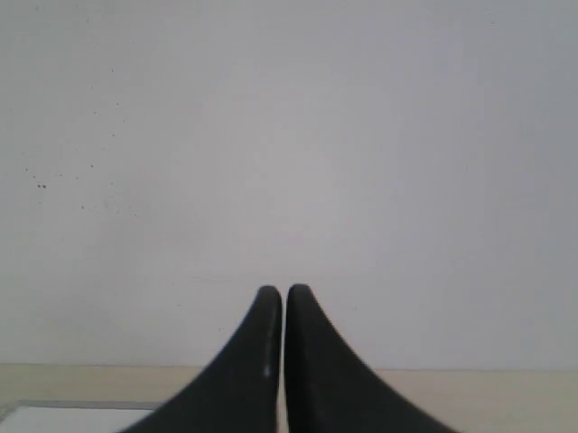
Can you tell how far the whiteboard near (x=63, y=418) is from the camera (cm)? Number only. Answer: 64.6
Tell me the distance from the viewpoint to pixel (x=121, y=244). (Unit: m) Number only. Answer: 0.716
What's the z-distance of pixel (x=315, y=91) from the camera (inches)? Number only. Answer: 24.3
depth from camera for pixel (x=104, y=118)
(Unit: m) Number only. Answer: 0.671
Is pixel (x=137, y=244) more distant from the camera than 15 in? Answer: Yes
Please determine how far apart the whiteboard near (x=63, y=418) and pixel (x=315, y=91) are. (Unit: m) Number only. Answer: 0.589
